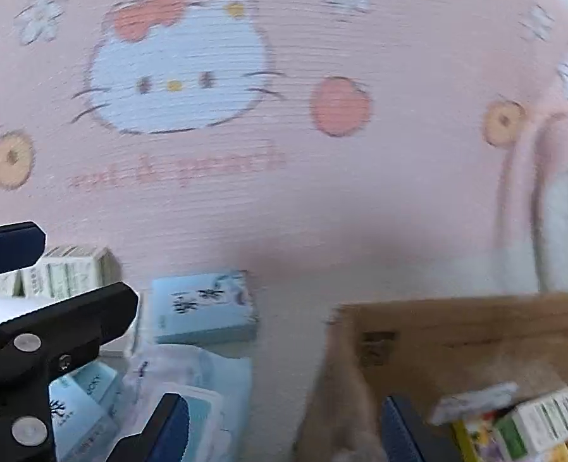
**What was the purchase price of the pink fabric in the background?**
The purchase price cannot be determined from the photo.

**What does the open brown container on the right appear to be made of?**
It appears to be made of cardboard.

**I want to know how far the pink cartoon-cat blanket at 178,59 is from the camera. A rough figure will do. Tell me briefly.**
0.35 m from the camera.

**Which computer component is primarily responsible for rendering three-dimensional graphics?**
The graphics processing unit (GPU)

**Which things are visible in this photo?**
The photo shows a pink fabric with a cartoon cat, several small boxes, a clear plastic package, an open brown box containing smaller items, and parts of a black gripper.

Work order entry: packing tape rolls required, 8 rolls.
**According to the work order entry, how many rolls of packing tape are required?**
8 rolls

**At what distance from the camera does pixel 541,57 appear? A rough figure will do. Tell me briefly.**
It's about 0.39 m away.

